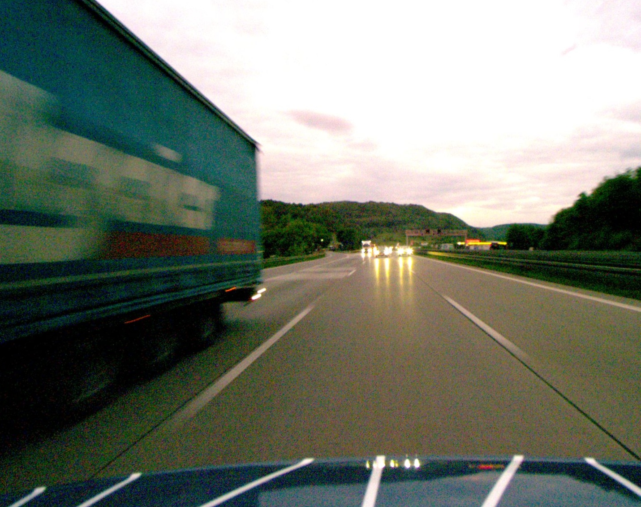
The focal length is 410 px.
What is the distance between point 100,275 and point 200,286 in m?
2.13

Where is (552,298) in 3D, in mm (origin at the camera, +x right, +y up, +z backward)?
(6664, -1292, -10797)

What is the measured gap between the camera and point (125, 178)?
16.0 feet

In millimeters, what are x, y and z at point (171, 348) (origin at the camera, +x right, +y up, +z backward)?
(-1928, -1271, -5842)

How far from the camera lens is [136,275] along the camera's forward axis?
5.00 meters

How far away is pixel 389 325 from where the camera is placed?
847 cm

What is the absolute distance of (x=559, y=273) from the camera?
51.4 ft

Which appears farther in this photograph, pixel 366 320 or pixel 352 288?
pixel 352 288

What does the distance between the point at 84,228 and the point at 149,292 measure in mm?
1224

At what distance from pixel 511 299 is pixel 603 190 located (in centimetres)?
7719

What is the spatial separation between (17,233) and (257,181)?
21.0ft

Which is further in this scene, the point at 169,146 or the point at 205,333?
the point at 205,333

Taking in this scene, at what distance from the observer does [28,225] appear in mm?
3645

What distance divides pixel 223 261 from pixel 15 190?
4037mm

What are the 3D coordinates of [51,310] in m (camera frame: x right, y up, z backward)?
(-2.18, -0.48, -3.78)

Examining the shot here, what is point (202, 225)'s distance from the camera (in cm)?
674

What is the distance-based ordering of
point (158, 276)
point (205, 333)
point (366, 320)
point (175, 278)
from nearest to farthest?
point (158, 276) < point (175, 278) < point (205, 333) < point (366, 320)

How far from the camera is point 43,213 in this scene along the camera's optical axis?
149 inches

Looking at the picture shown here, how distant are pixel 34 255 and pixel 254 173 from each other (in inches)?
241

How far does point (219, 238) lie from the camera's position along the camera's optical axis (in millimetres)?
7383

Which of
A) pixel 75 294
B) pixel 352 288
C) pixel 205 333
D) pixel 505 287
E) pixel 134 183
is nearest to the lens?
pixel 75 294

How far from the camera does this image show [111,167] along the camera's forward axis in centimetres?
465

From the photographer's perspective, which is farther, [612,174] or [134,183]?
[612,174]
